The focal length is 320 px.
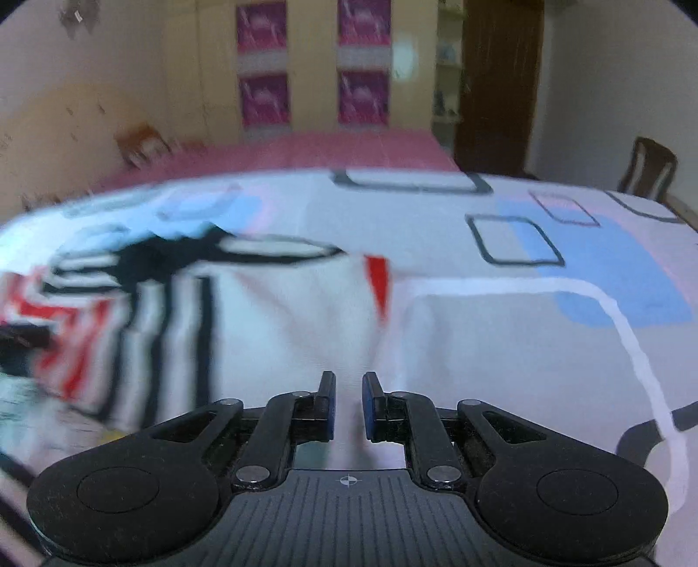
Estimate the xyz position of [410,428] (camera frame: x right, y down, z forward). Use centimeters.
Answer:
(1.5, 3.2, 7.6)

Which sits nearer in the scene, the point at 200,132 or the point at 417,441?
the point at 417,441

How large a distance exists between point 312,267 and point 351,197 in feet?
0.590

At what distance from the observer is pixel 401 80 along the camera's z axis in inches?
80.10

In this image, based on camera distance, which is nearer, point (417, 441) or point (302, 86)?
point (417, 441)

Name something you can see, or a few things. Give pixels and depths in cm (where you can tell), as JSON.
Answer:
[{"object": "wooden chair", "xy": [650, 170]}, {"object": "pink bedspread", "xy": [349, 148], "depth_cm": 148.2}, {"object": "white bedsheet", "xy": [545, 332], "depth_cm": 22.5}]

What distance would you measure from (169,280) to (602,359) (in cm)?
37.9

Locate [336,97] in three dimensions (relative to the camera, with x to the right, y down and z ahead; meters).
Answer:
(-0.106, -1.530, 2.117)

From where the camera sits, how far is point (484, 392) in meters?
0.188

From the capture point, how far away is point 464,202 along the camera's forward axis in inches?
16.00

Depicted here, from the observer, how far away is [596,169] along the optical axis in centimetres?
187.3

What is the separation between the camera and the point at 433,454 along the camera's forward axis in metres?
0.062

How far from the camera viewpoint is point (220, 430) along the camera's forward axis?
71 millimetres

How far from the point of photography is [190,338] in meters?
0.211

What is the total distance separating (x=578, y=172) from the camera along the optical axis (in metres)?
2.111

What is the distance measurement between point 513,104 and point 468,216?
311.4 centimetres

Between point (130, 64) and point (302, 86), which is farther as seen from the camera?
point (302, 86)

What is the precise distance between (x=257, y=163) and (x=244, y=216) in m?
1.185
